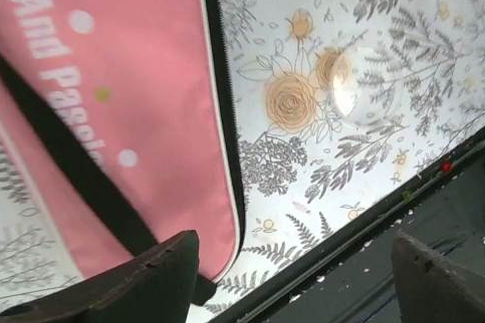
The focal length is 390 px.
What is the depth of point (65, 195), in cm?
21.5
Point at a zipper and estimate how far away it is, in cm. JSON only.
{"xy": [223, 96], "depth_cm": 25.0}
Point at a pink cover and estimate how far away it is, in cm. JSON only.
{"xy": [98, 24], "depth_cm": 21.5}
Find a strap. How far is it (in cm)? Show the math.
Position in the image: (93, 187)
Endpoints: (50, 155), (74, 135)
Size in pixels = sqrt((74 - 50)^2 + (155 - 135)^2) = 31 px
Real size: about 1.6 cm
Depth = focal length * real size / size in pixels = 390 * 1.6 / 31 = 20.1 cm
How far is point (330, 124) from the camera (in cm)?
30.1
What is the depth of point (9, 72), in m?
0.20
